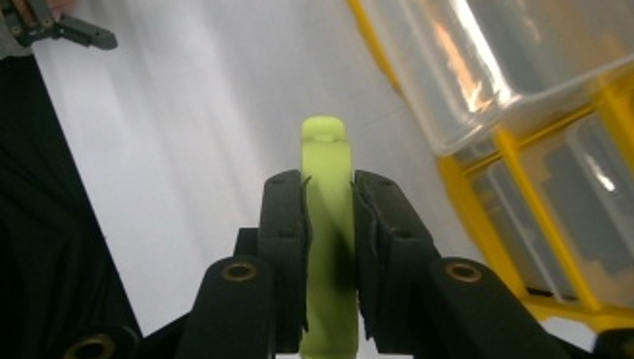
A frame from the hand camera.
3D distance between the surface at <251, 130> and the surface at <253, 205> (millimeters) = 76
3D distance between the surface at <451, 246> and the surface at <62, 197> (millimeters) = 416
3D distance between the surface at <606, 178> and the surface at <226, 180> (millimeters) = 301
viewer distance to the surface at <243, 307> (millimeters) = 61
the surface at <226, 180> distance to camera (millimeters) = 409
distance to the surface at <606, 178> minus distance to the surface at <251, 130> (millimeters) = -187
